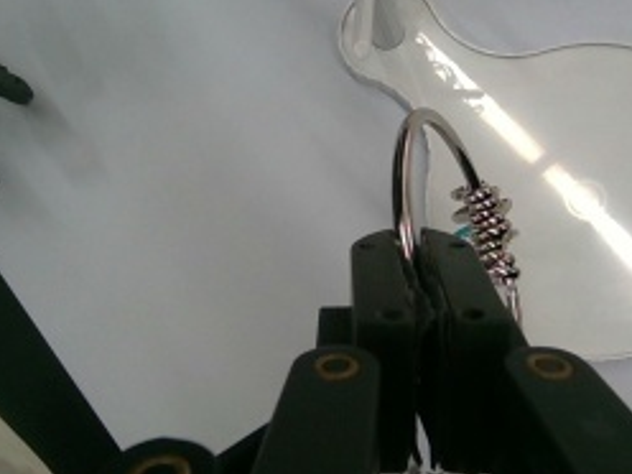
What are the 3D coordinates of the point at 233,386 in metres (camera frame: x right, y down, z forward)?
(-0.051, 0.093, 0.348)

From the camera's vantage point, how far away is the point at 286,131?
34.4 cm

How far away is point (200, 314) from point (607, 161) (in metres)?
0.26

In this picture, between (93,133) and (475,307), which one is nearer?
(475,307)

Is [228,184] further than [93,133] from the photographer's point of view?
No

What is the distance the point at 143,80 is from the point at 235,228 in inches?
4.64

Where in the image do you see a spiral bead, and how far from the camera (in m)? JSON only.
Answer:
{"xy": [488, 215], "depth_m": 0.170}

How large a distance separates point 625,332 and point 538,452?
10.03 inches

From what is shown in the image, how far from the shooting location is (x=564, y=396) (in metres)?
0.06

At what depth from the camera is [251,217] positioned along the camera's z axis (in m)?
0.35

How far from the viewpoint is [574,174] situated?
28.5 centimetres

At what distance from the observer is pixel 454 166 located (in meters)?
0.30

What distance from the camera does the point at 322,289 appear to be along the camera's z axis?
334mm

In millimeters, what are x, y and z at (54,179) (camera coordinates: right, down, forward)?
(-177, -39, 392)

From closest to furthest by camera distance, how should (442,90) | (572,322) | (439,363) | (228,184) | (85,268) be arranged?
(439,363), (572,322), (442,90), (228,184), (85,268)

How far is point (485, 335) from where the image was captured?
0.252 feet

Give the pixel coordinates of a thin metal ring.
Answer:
(409, 159)

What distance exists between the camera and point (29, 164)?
0.40 meters

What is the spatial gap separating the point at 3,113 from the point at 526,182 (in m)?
0.35
